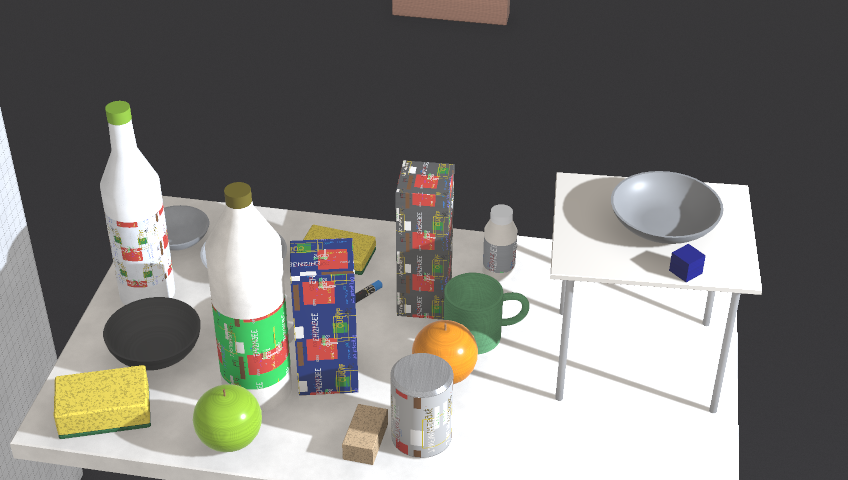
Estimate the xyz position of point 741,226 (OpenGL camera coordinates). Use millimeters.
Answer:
(382, 16, -1607)

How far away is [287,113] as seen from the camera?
3448mm

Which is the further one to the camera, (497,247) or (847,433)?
(847,433)

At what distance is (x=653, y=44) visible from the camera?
3.735 m

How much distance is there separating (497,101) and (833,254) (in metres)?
0.966

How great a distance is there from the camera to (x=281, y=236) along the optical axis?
6.220ft

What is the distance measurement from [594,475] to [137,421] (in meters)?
0.557

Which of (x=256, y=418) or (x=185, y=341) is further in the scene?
(x=185, y=341)

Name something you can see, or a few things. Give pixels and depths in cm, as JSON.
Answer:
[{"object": "block", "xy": [687, 263], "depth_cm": 150.8}, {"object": "can", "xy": [421, 405], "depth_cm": 154.3}]

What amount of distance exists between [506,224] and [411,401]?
1.191ft

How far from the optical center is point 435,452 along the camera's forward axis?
1598 mm

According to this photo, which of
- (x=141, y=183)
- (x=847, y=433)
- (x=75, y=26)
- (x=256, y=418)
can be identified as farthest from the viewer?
(x=75, y=26)

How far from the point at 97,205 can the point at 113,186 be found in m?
1.486

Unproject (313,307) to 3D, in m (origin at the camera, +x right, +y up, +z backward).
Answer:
(-0.132, -0.081, -1.594)

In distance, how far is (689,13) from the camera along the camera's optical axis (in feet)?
12.718

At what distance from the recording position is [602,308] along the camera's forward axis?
1.819m

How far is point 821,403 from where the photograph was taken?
2.635 m

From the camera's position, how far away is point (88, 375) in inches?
65.08
